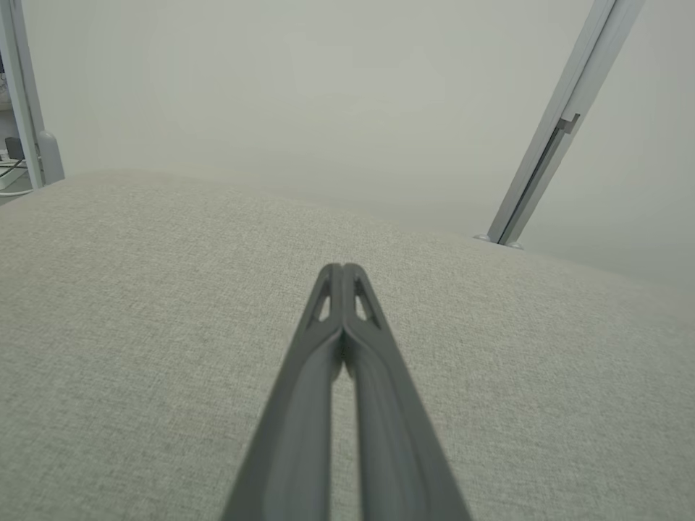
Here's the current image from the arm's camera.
Input: Need depth of pixel column 459, row 333 from the camera. I need it in inches.
Output: Approximately 10.9 inches
Input: please estimate depth for pixel column 569, row 413
I need it in inches.
Output: Approximately 9.1 inches
Input: What is the depth value of pixel column 515, row 142? I need it in inches.
Output: Approximately 25.5 inches
Input: Is pixel column 595, row 493 more remote from the camera than pixel column 570, row 247? Return a boolean.
Output: False
Input: How far is pixel column 45, row 485 from pixel column 221, row 435? I need it in inches.
Output: Approximately 3.0 inches
Input: Estimate the camera's range to pixel column 45, row 485. I need it in inches.
Output: Approximately 6.2 inches
